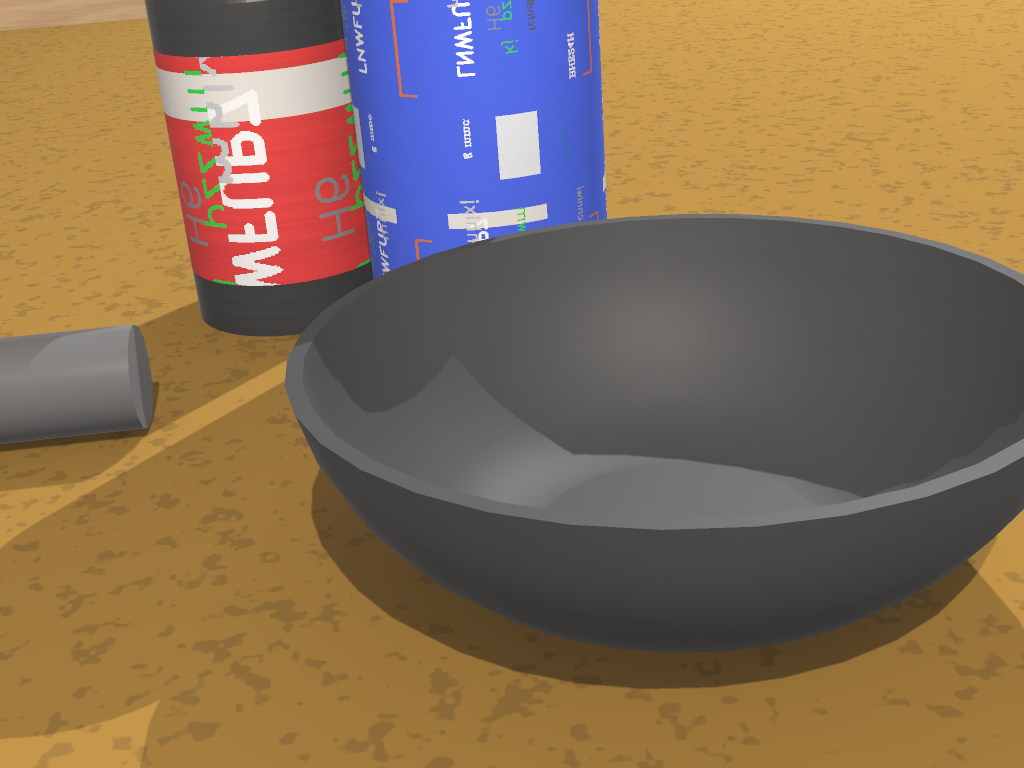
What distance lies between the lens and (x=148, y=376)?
0.316 m

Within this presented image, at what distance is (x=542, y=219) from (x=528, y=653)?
12.7 centimetres

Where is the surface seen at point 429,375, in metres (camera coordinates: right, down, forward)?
(-0.017, -0.002, 0.268)

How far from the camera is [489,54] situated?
0.295 m

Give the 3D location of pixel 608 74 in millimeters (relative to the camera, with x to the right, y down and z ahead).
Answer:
(49, -158, 666)

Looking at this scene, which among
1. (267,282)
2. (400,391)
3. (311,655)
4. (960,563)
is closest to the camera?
(960,563)

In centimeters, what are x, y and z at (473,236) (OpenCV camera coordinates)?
(-0.9, -3.5, 31.2)

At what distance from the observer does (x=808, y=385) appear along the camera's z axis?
0.274 m

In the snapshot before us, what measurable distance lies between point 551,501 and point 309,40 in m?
0.148

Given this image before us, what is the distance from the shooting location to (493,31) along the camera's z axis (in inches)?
11.53

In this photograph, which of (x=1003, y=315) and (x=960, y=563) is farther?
(x=1003, y=315)

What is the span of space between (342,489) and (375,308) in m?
0.067

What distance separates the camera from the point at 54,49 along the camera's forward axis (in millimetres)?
875

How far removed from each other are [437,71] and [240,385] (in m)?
0.096

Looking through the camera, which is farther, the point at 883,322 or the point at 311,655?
the point at 883,322

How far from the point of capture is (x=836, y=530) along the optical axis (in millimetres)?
169

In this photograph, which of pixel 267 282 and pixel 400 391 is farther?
pixel 267 282

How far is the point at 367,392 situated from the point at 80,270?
21.5cm

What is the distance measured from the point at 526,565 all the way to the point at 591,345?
0.114 meters

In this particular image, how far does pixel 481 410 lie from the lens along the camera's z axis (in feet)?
0.892

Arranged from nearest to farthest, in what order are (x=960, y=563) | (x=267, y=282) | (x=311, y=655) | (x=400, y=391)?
(x=960, y=563)
(x=311, y=655)
(x=400, y=391)
(x=267, y=282)

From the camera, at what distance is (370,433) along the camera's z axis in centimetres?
24.5

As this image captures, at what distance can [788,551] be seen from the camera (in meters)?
0.170
